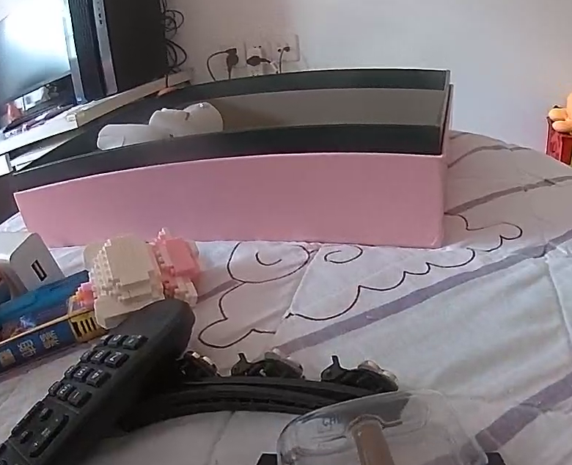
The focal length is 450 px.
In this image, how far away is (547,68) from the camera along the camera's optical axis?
1.064m

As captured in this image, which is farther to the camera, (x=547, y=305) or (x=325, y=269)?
(x=325, y=269)

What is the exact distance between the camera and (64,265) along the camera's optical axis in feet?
0.841

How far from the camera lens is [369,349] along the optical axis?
0.477ft

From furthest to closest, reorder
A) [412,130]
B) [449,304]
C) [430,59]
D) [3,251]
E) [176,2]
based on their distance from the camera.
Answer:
[176,2] → [430,59] → [3,251] → [412,130] → [449,304]

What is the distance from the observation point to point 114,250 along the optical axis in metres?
0.182

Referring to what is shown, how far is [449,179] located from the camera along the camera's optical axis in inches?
10.88

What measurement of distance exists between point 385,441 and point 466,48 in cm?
127.6

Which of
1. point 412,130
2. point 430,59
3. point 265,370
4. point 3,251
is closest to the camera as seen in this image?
point 265,370

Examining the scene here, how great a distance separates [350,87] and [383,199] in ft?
0.786

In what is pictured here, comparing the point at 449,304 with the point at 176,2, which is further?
the point at 176,2

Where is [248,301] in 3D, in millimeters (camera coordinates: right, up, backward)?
(-16, -28, -185)

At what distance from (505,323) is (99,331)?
166 millimetres

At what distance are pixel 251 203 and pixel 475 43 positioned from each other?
1156mm

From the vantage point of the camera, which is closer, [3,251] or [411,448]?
[411,448]

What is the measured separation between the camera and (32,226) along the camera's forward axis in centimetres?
29.0

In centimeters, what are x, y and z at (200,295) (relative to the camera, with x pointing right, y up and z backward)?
(-3.8, -2.6, -19.7)

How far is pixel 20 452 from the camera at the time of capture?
0.109 meters

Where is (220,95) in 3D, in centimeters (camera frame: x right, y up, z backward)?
(-7.1, 14.3, -45.3)

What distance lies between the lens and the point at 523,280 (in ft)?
0.548

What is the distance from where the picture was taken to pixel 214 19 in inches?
52.56

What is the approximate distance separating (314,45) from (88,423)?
1324 millimetres

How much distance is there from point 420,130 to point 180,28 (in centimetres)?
142.3
